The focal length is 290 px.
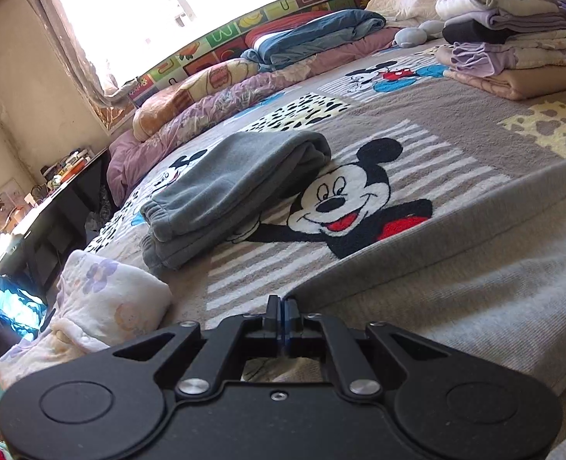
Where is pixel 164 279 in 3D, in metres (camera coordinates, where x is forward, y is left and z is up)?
(0.330, 0.146, -0.060)

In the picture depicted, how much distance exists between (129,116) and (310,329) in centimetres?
169.1

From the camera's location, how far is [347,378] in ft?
0.203

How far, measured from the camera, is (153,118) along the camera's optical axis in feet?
3.540

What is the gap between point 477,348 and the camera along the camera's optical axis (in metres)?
0.115

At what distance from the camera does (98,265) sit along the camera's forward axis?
0.897 ft

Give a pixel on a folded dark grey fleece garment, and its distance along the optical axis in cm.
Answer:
(232,187), 32.0 cm

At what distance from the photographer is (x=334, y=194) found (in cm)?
29.7

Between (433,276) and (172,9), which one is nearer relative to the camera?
(433,276)

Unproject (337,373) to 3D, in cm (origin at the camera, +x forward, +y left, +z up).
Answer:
(6.4, -1.4, -3.6)

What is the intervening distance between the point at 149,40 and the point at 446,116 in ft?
5.181

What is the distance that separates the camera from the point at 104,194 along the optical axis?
1.361 m

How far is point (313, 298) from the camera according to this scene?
6.19 inches

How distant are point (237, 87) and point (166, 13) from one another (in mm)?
821

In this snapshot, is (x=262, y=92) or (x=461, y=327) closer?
(x=461, y=327)

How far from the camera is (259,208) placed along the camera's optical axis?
1.122 feet

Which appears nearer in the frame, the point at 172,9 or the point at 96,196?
the point at 172,9

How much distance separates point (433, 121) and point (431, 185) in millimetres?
145
